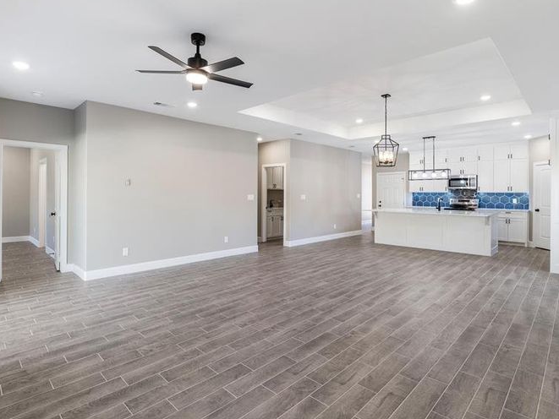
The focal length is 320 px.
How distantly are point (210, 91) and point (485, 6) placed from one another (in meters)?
3.33

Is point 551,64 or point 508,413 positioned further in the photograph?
point 551,64

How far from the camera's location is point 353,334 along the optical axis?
3.16 m

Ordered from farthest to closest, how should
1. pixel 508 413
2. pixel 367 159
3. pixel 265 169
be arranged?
pixel 367 159
pixel 265 169
pixel 508 413

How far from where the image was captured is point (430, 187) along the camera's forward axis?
9.96 metres

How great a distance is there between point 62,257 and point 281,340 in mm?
4593

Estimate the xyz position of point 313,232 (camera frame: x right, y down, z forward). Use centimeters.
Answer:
(93, 62, 887)

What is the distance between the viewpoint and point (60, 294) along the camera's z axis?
440cm

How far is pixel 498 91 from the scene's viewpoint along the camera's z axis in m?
5.14

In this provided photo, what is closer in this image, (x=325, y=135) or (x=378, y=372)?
(x=378, y=372)

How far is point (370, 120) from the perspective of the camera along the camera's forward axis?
7289mm

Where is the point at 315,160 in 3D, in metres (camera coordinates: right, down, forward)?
(1.01, -1.38, 8.89)

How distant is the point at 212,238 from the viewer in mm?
6699

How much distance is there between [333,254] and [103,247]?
4468mm

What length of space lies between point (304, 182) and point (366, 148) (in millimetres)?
2533

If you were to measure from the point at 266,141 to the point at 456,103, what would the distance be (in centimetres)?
463

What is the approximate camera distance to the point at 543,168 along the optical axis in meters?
7.73

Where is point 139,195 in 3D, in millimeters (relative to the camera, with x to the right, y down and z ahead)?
(-2441, -259, 5573)

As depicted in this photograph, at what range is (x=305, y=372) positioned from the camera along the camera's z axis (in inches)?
99.4

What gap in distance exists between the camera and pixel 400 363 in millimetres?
2656

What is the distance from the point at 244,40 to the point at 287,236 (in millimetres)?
5761

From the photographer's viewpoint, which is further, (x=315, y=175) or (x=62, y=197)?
(x=315, y=175)

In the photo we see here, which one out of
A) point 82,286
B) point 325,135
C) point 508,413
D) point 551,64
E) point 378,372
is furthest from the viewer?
point 325,135
